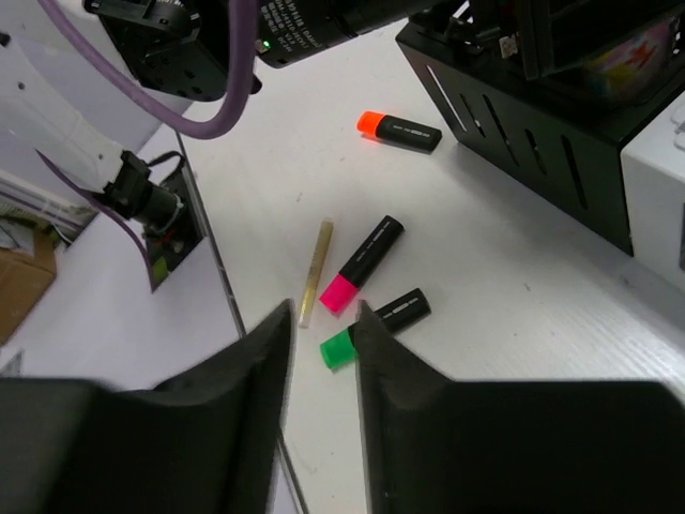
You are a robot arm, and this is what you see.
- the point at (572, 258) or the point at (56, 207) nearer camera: the point at (572, 258)
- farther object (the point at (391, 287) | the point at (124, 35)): the point at (391, 287)
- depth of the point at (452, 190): 384mm
